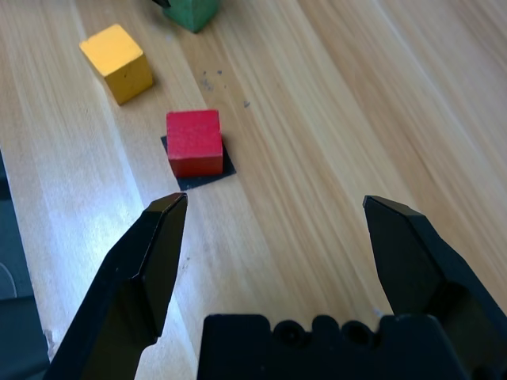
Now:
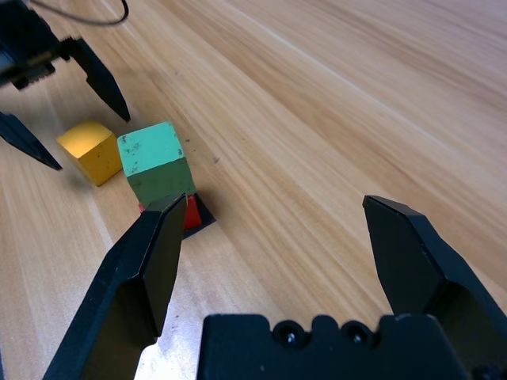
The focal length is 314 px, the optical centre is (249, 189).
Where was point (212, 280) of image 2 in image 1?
[224, 232]
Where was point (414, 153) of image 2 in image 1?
[442, 147]
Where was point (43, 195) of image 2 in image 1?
[59, 101]
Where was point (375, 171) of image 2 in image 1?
[400, 157]
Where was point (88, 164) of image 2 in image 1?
[113, 83]
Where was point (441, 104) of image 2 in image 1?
[488, 97]
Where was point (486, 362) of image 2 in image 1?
on the gripper
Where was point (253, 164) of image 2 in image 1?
[283, 119]
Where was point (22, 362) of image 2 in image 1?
[46, 270]
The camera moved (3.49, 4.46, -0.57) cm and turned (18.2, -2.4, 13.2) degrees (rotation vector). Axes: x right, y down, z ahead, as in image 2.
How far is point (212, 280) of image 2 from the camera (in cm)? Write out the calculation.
Same point in image 1: (224, 232)
Lens distortion: small
With the camera's turn undone = (224, 232) rotated by (-18.2, 2.4, -13.2) degrees = (259, 345)
Parallax in y = 345 − 280 = 65 px
Pixels from centre = 345 − 189 = 156 px
Depth = (focal length × move down − pixels from centre × move ahead) / parallax = (314 × 4.46 − 156 × (-0.57)) / 65 = (1400.44 − (-88.92)) / 65 = 1489.36 / 65 = 22.9 cm
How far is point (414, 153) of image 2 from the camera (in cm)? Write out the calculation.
Same point in image 1: (442, 147)
Lens distortion: small
With the camera's turn undone = (442, 147) rotated by (-18.2, 2.4, -13.2) degrees = (454, 201)
Parallax in y = 201 − 153 = 48 px
Pixels from centre = 201 − 189 = 12 px
Depth = (focal length × move down − pixels from centre × move ahead) / parallax = (314 × 4.46 − 12 × (-0.57)) / 48 = (1400.44 − (-6.84)) / 48 = 1407.28 / 48 = 29.3 cm
